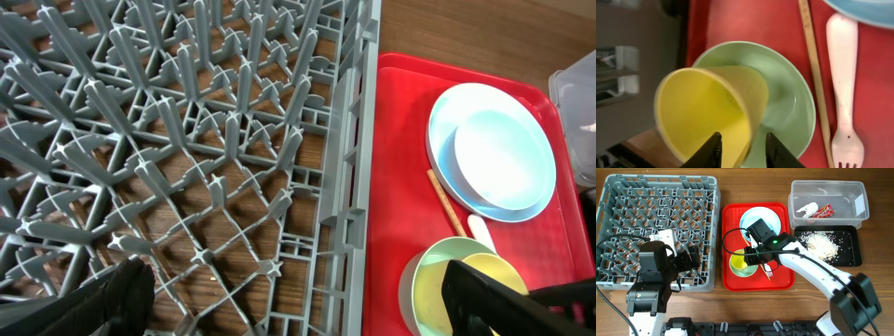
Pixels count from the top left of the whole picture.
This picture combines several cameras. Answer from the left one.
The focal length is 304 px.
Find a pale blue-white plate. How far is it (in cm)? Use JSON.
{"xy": [442, 140], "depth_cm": 37.3}
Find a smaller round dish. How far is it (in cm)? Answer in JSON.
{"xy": [504, 153], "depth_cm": 36.8}
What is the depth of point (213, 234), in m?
0.290
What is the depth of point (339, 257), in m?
0.247
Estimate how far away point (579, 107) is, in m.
0.424
